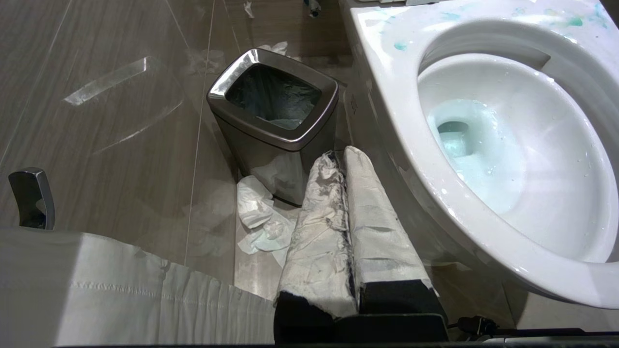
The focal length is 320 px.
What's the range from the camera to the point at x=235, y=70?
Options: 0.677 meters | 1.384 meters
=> 0.677 meters
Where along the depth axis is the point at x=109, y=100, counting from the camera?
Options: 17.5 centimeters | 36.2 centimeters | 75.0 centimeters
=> 36.2 centimeters
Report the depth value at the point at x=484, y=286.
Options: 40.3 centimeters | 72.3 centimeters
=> 72.3 centimeters
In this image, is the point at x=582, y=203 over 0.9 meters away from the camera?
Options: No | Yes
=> No
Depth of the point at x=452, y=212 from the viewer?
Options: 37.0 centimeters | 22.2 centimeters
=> 37.0 centimeters
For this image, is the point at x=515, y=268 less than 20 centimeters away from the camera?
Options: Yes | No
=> No
